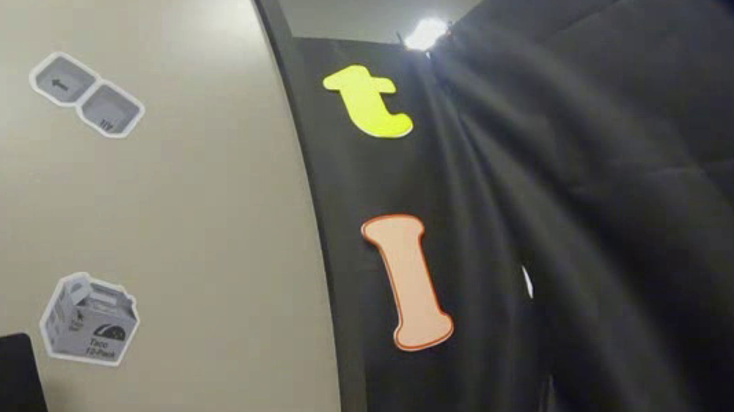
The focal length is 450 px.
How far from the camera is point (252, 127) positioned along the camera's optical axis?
290mm

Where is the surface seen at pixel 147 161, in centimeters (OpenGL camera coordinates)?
(-13.4, 3.7, -25.3)

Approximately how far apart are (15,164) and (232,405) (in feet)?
0.762

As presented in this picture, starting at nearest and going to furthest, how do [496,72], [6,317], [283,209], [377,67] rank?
[6,317] < [283,209] < [496,72] < [377,67]

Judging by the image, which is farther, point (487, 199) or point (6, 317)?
point (487, 199)

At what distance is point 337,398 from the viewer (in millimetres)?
276

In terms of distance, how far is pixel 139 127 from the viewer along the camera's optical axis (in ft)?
0.843

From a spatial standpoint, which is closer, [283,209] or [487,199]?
[283,209]

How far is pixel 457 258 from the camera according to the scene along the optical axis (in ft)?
3.384

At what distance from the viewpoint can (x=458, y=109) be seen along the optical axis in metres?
1.240

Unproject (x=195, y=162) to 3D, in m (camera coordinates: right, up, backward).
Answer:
(-0.106, 0.034, -0.266)

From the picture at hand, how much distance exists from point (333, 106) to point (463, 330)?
673 mm

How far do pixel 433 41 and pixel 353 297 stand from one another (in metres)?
1.223

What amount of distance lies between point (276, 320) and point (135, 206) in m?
0.122

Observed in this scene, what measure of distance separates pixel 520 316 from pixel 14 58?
1.078m

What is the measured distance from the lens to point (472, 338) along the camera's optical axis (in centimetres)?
96.1

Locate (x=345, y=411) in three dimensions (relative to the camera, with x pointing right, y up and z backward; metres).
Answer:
(-0.007, -0.161, -0.281)

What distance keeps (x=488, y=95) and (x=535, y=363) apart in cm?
74.4

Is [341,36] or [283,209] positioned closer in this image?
[283,209]

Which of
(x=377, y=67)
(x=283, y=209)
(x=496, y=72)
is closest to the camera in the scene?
(x=283, y=209)

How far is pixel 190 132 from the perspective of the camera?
0.270 metres

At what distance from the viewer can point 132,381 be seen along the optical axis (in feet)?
0.705

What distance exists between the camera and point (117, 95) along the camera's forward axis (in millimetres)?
256
